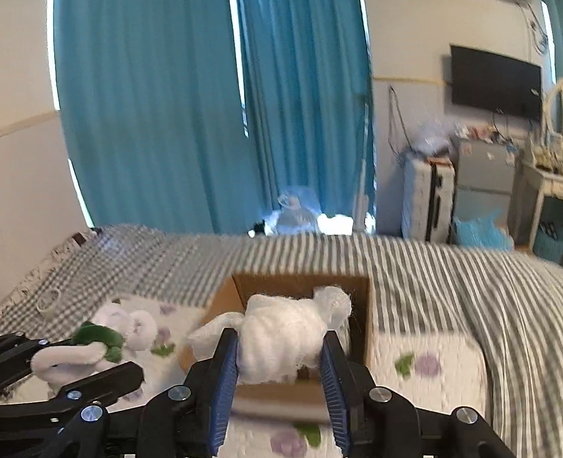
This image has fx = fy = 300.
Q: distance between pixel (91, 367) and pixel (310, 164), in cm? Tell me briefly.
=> About 225.9 cm, straight-line.
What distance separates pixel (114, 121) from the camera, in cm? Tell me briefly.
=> Close to 106.2 cm.
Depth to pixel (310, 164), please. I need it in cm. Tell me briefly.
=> 228.7 cm or so.
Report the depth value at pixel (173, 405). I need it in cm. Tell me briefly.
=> About 6.7 cm.
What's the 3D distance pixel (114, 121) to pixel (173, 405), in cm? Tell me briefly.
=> That's roughly 131.3 cm.
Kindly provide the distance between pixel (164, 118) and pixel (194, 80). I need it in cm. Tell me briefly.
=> About 36.4 cm apart.
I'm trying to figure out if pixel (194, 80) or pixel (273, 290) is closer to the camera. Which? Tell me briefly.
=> Pixel (273, 290).
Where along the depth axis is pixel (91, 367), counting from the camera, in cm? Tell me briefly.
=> It's about 13.1 cm away.
